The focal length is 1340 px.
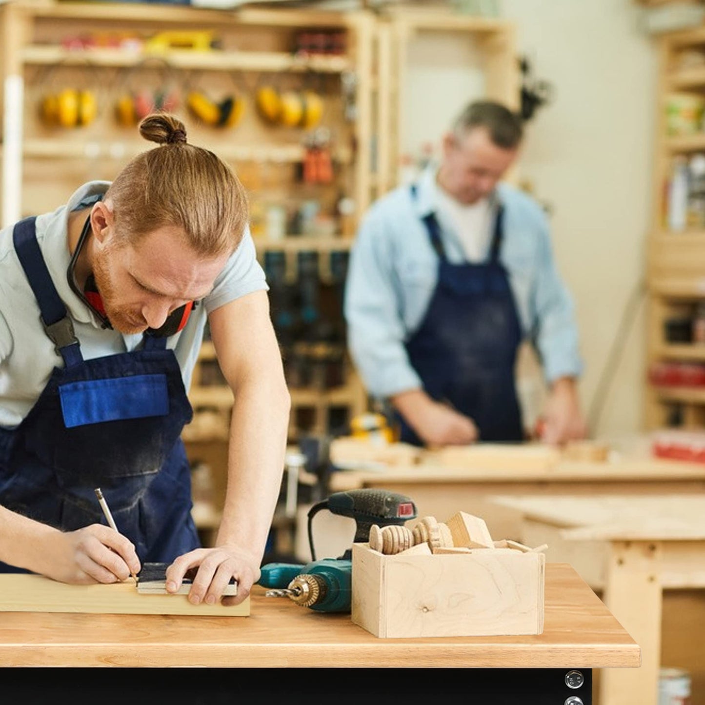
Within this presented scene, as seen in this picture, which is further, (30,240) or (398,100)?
(398,100)

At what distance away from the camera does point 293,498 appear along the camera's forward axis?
3.92 m

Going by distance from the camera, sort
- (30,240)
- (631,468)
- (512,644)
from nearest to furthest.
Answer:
(512,644) < (30,240) < (631,468)

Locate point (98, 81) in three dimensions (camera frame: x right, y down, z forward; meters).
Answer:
(-1.20, -1.28, 6.33)

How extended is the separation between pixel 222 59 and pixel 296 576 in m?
4.40

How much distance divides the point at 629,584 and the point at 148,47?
12.9 feet

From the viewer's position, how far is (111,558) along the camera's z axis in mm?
1991

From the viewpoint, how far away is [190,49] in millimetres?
6211

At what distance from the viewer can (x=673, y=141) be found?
6.73 metres

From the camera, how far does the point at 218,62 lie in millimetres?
6156

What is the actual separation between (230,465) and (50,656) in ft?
1.78

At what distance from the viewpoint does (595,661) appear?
1887mm

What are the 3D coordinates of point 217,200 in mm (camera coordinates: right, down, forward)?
(-206, -232, 2041)

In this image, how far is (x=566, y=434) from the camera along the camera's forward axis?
16.2 ft

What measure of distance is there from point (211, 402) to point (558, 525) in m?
3.07

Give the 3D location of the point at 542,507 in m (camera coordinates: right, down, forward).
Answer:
(0.50, 0.40, 3.50)

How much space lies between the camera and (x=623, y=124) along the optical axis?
7004 millimetres

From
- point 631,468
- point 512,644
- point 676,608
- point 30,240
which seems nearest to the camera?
point 512,644

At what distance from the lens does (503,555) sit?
76.4 inches

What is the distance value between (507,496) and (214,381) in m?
2.21

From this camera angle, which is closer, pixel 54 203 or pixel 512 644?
pixel 512 644

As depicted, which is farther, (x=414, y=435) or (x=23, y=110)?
(x=23, y=110)

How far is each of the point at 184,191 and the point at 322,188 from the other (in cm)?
466
